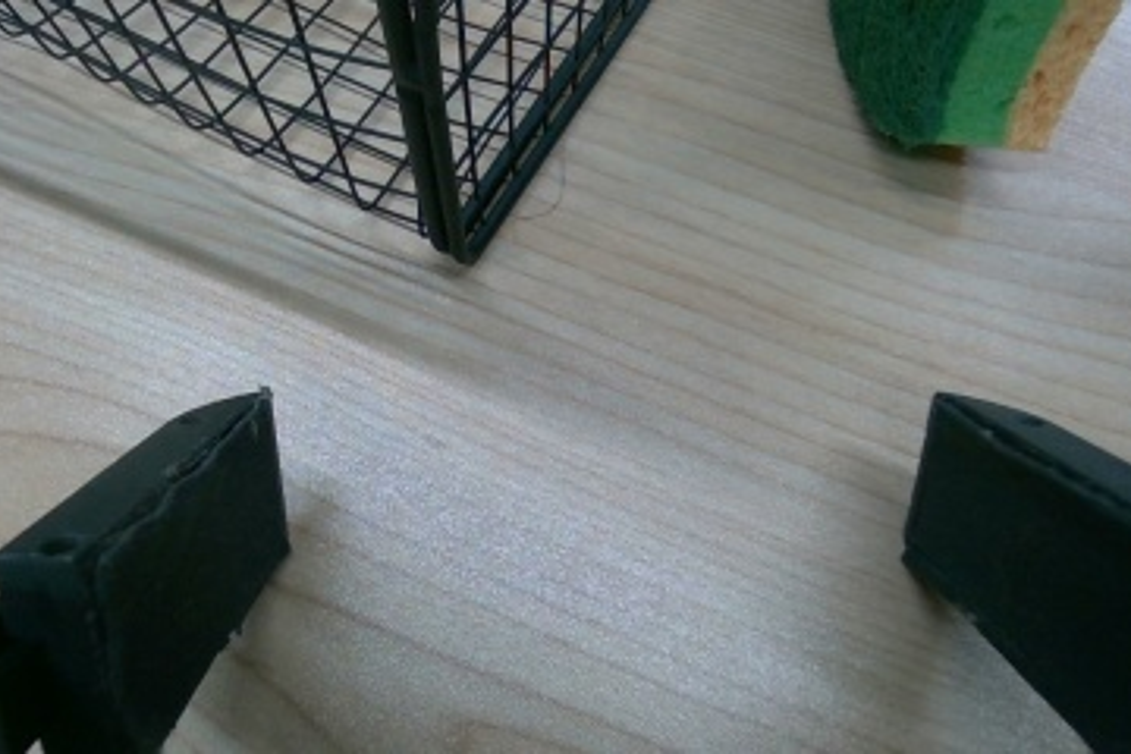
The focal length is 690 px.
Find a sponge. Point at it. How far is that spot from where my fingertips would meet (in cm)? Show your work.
Where the fingertips would meet: pixel (590, 416), depth ~ 11.2 cm
Sponge: pixel (972, 61), depth ~ 10.6 cm
Ahead = object depth - fingertip depth = 10.6 - 11.2 = -0.6 cm
Right of the fingertips ~ 6.0 cm
Down from the fingertips ~ -5.6 cm
Total distance = sqrt(ahead**2 + right**2 + down**2) = sqrt((-0.6)**2 + 6.0**2 + (-5.6)**2) = 8.2 cm
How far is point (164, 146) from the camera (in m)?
0.133
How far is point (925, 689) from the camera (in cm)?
8.8
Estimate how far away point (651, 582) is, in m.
0.095
